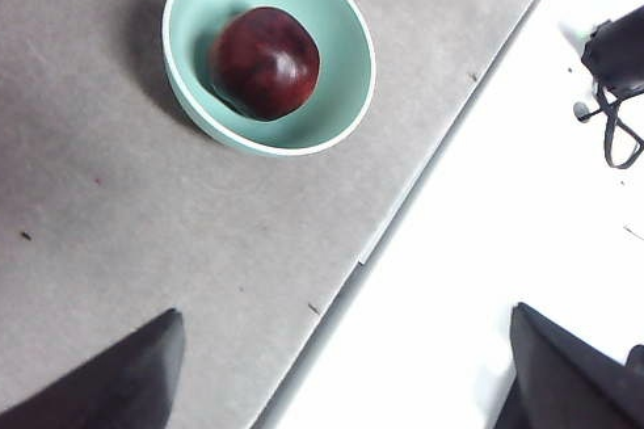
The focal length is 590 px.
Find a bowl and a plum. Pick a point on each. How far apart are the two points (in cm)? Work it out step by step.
Bowl: pixel (348, 114), depth ~ 34.4 cm
Plum: pixel (264, 62), depth ~ 31.5 cm
Difference across the image ~ 5.1 cm
Depth difference = 34.4 - 31.5 = 2.9 cm
Total distance = sqrt(difference across the image**2 + depth difference**2) = sqrt(5.1**2 + 2.9**2) = 5.9 cm
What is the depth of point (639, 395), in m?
0.084
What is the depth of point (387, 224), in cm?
39.6
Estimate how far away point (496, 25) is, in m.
0.480
